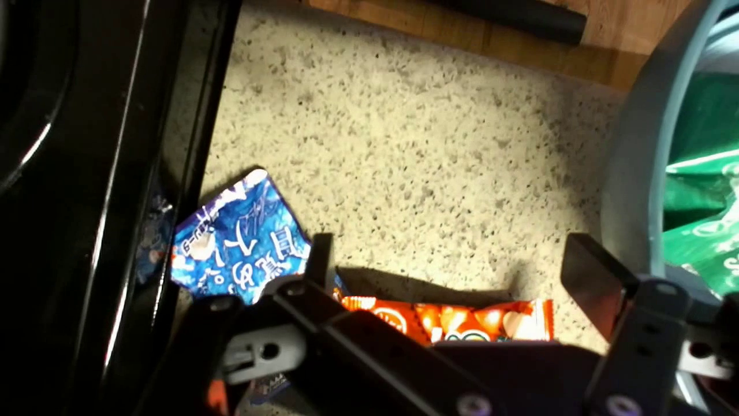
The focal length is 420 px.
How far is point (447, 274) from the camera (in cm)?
27.7
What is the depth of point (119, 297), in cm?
20.6
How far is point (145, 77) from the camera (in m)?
0.198
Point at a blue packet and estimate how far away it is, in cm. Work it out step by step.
Pixel: (242, 246)
Edges: (179, 284), (291, 212)
Size in the image = sqrt((291 - 179)**2 + (284 - 212)**2) = 133 px
Physical size ~ 7.7 cm
Depth = focal length * physical size / size in the image = 420 * 7.7 / 133 = 24.3 cm
